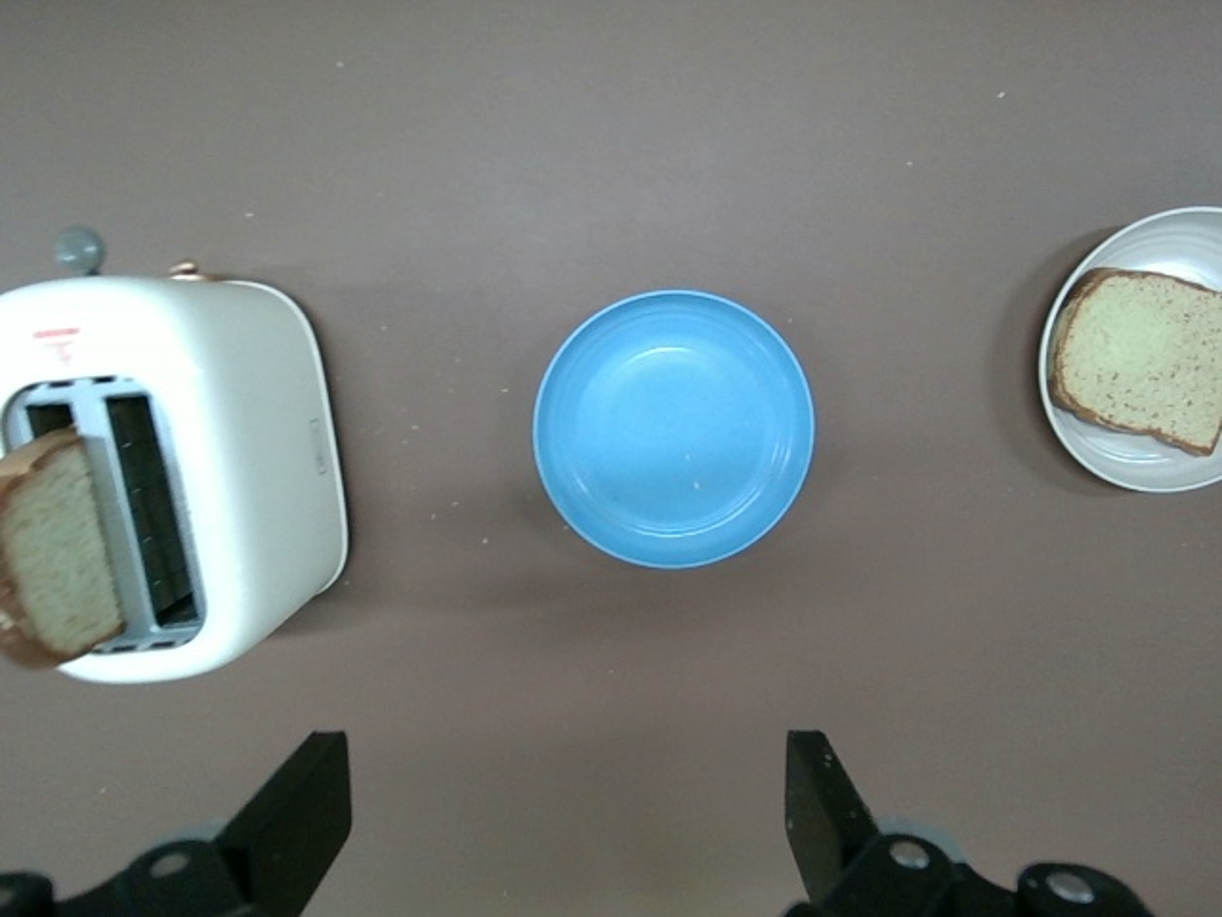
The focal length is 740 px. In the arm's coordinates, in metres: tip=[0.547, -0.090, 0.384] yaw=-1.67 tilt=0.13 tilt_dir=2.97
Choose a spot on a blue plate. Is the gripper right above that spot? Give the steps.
Blue plate: at (673, 409)
Where the gripper would land: (608, 439)
Gap right in the image ≈ 0.047 m
Gap up in the image ≈ 0.020 m
Image right, in the arm's axes = (cos(yaw), sin(yaw)) = (cos(-1.67), sin(-1.67)) = (-0.099, -0.995)
Image up, in the arm's axes = (-sin(yaw), cos(yaw)) = (0.995, -0.099)
Move = gap right * image right + gap up * image up = 0.047 * (-0.099, -0.995) + 0.020 * (0.995, -0.099) = (0.015, -0.049) m
Goal = tip + move = (0.547, -0.090) + (0.015, -0.049) = (0.562, -0.139) m
Distance to move = sqrt(0.015^2 + (-0.049)^2) = 0.051 m
Lined up (within 0.02 m)? 0.051 >= 0.02, so no
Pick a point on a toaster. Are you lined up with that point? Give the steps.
Toaster: at (188, 383)
Where the gripper would land: (608, 439)
Gap right in the image ≈ -0.213 m
Gap up in the image ≈ 0.061 m
Image right, in the arm's axes = (cos(yaw), sin(yaw)) = (cos(-1.67), sin(-1.67)) = (-0.099, -0.995)
Image up, in the arm's axes = (-sin(yaw), cos(yaw)) = (0.995, -0.099)
Move = gap right * image right + gap up * image up = -0.213 * (-0.099, -0.995) + 0.061 * (0.995, -0.099) = (0.082, 0.206) m
Goal = tip + move = (0.547, -0.090) + (0.082, 0.206) = (0.629, 0.116) m
Distance to move = sqrt(0.082^2 + 0.206^2) = 0.222 m
Lined up (within 0.02 m)? 0.222 >= 0.02, so no
